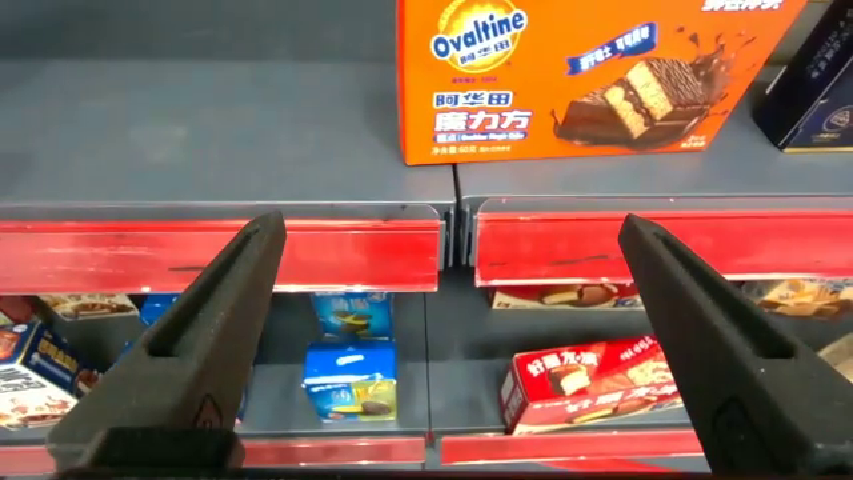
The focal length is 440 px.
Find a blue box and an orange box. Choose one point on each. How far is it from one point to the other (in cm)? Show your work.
Blue box: pixel (351, 368), depth: about 45.2 cm
Orange box: pixel (540, 79), depth: about 20.6 cm
Offset across the image: about 24.7 cm
Depth offset = 45.2 - 20.6 = 24.6 cm
Straight-line distance = sqrt(offset across the image^2 + depth offset^2) = sqrt(24.7^2 + 24.6^2) = 34.9 cm
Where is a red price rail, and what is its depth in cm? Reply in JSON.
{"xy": [753, 202], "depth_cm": 22.7}
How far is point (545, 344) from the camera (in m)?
0.60
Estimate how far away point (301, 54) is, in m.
0.31
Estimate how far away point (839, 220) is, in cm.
22.4
